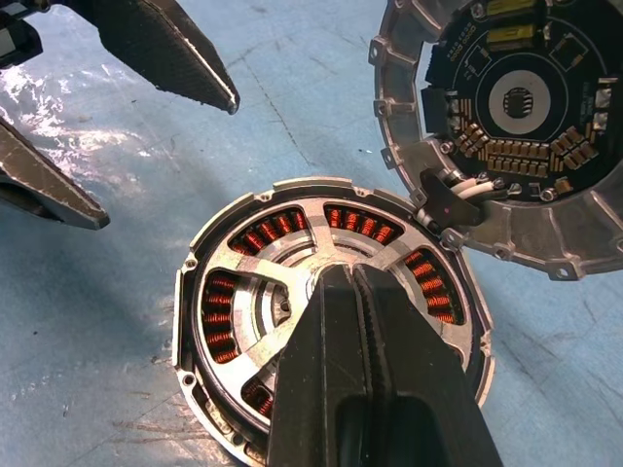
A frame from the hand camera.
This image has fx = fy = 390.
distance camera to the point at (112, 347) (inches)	4.8
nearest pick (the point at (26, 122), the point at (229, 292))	point at (229, 292)
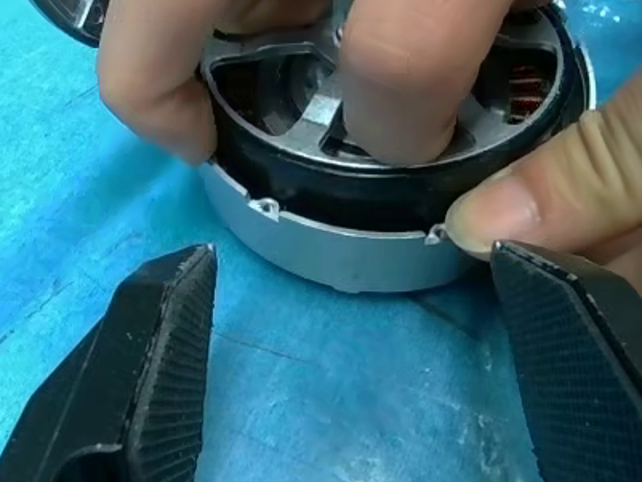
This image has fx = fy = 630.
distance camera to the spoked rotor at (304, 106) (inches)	5.4
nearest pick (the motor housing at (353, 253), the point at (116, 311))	point at (116, 311)
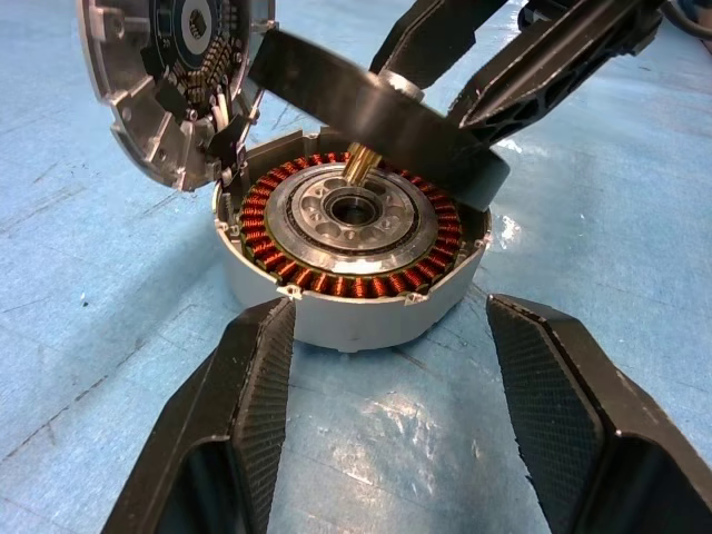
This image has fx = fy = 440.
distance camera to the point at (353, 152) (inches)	5.7
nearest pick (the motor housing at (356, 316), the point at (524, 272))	motor housing at (356, 316)
